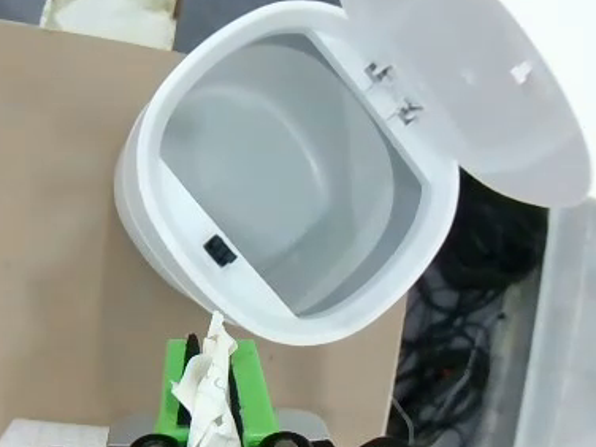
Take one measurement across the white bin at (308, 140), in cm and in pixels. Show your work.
True span: about 13.2 cm
Edge pixels: (250, 14), (419, 274)
Apparent span = sqrt((419 - 250)^2 + (274 - 14)^2) = 310 px
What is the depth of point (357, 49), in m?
0.244
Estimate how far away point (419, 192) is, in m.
0.262
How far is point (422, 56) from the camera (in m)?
0.197
